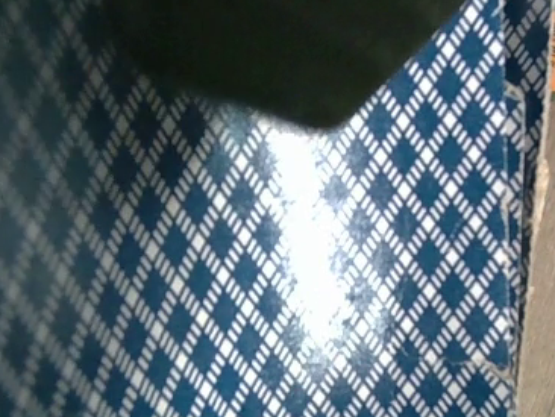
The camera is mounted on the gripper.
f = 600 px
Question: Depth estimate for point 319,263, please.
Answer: Approximately 4.8 centimeters.

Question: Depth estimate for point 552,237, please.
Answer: Approximately 31.6 centimeters.

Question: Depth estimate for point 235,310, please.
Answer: Approximately 4.8 centimeters.

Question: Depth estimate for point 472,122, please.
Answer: Approximately 4.9 centimeters.

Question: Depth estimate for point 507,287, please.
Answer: Approximately 4.9 centimeters.

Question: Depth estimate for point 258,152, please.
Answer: Approximately 4.8 centimeters.

